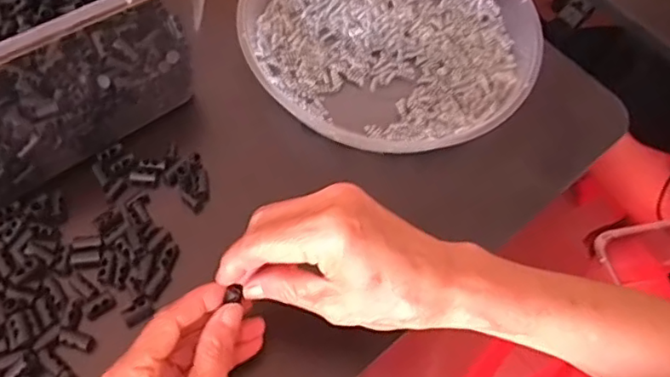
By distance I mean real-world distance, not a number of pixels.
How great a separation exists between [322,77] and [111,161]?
0.555ft

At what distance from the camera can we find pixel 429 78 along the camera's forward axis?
18.55 inches

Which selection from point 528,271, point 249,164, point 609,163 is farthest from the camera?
point 609,163

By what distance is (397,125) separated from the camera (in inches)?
17.58

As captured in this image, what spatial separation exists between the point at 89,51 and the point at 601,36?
25.13 inches

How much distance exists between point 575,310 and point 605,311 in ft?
0.060

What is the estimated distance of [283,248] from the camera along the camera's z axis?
0.953ft

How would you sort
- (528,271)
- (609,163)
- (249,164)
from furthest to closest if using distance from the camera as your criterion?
(609,163), (249,164), (528,271)

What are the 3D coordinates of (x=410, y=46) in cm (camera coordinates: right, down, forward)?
(6.2, -11.7, 48.1)

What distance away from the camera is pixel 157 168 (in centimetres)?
41.3

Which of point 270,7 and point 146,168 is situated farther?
point 270,7

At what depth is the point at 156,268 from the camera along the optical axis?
38.2 centimetres

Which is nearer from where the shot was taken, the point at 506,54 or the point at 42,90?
the point at 42,90

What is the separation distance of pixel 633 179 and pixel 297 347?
2.356 ft

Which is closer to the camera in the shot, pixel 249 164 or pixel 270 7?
pixel 249 164

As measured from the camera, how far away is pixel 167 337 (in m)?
0.313

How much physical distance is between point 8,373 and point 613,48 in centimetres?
73.4

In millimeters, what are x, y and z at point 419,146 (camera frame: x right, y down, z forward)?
(60, -31, 425)

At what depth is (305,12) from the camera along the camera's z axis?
492 mm

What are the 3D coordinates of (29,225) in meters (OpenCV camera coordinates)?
(-0.198, 0.024, 0.384)

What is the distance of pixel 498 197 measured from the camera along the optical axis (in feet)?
1.531

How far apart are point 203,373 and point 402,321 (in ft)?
0.346

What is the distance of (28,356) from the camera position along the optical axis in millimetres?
344
